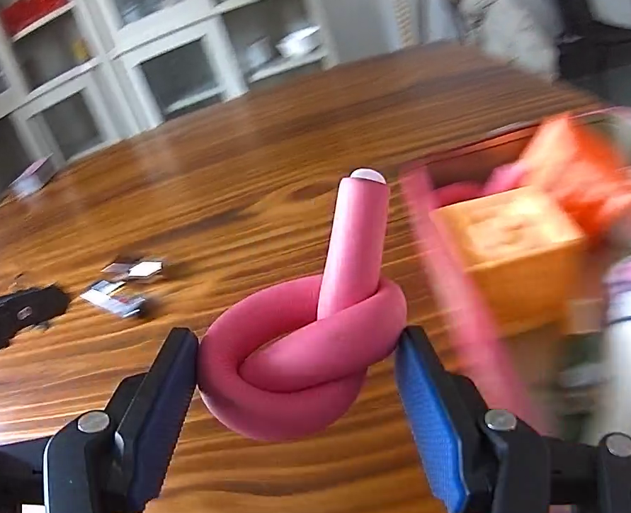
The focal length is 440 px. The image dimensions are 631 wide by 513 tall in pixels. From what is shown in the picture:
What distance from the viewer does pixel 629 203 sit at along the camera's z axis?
7.43 inches

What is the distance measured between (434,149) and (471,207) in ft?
0.652

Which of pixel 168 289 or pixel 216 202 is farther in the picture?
pixel 216 202

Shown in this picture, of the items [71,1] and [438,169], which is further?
[71,1]

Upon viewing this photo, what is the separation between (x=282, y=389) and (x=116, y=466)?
0.176ft

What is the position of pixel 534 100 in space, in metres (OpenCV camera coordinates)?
(0.254, -0.173, 0.434)

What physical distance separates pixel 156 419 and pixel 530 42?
73.88 inches

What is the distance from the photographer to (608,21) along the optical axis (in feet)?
6.094

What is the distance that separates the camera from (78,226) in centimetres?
50.8

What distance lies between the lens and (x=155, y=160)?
617mm

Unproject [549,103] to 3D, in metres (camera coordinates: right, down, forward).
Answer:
(0.265, -0.165, 0.418)

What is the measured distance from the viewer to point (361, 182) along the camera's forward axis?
0.117 meters

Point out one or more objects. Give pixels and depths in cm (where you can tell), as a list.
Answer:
- pink box (453, 300)
- knotted pink foam tube (304, 364): 11.1 cm
- wooden block (510, 237): 20.0 cm

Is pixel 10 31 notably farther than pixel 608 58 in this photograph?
No

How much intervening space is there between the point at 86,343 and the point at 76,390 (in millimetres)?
51

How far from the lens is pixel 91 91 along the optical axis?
1.465m

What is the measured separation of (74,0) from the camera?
4.040 feet

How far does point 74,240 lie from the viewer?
1.569 ft
